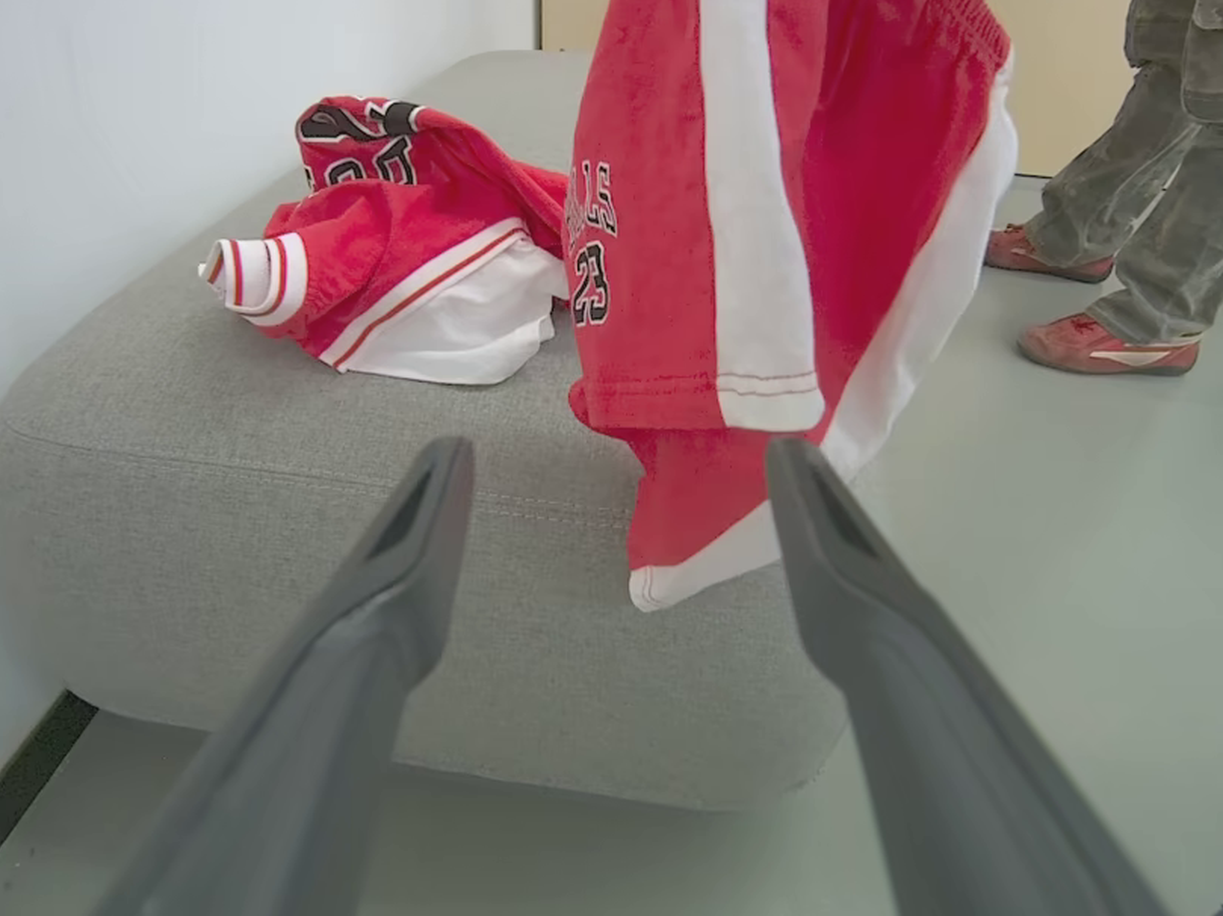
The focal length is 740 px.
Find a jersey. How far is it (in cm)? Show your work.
Position in the image: (396, 274)
Edge pixels: (305, 198), (551, 321)
Size in pixels = sqrt((551 - 305)^2 + (321 - 198)^2) = 275 px
Real size: about 15.7 cm
Distance from the camera = focal length * real size / size in pixels = 740 * 15.7 / 275 = 42.2 cm
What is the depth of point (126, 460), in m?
0.38
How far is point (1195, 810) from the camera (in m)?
0.58
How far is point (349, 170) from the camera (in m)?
0.43
